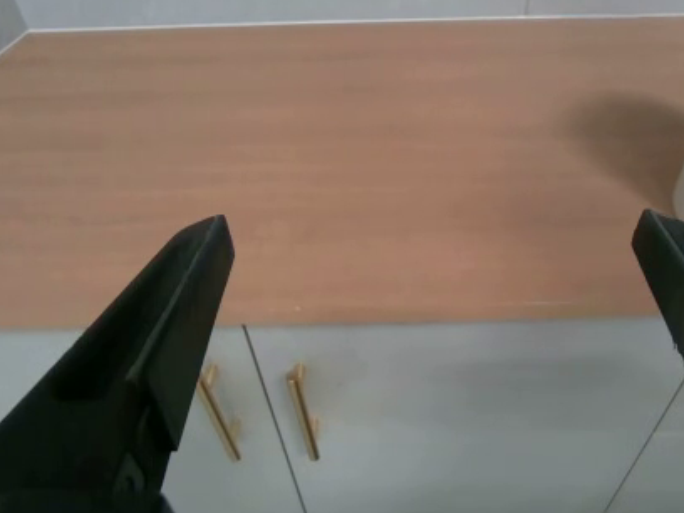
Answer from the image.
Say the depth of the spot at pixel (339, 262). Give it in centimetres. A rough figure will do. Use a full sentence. Looking through the camera, the spot at pixel (339, 262) is about 46 centimeters away.
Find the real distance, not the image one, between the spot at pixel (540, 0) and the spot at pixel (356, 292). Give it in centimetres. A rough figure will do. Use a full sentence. In the real scene, the spot at pixel (540, 0) and the spot at pixel (356, 292) are separated by 63 centimeters, point to point.
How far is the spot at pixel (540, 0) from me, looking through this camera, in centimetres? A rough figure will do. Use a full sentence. The spot at pixel (540, 0) sits 80 centimeters from the camera.
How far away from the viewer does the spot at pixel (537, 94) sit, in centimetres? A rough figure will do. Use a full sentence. In this image, the depth of the spot at pixel (537, 94) is roughly 63 centimeters.
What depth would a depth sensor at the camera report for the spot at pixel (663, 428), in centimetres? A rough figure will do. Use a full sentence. The spot at pixel (663, 428) appears at a camera distance of 56 centimeters.
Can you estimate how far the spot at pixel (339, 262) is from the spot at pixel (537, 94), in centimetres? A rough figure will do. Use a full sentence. The segment joining the spot at pixel (537, 94) and the spot at pixel (339, 262) has a length of 35 centimeters.
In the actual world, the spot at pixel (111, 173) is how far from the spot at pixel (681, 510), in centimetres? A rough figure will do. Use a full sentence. In the real scene, the spot at pixel (111, 173) and the spot at pixel (681, 510) are separated by 91 centimeters, point to point.
